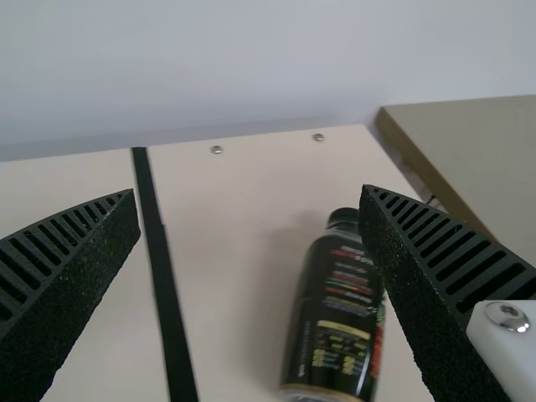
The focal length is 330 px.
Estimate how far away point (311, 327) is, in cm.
22.5
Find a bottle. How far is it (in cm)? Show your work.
Location: (336, 331)
Opposite edges: (295, 301), (383, 313)
Span in pixels = √((383 - 295)² + (313 - 301)²) = 89 px
Physical span ≈ 6.5 cm
Distance from the camera = focal length × physical span / span in pixels = 330 × 6.5 / 89 = 24.1 cm
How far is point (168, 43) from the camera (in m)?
0.35
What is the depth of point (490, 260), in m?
0.07
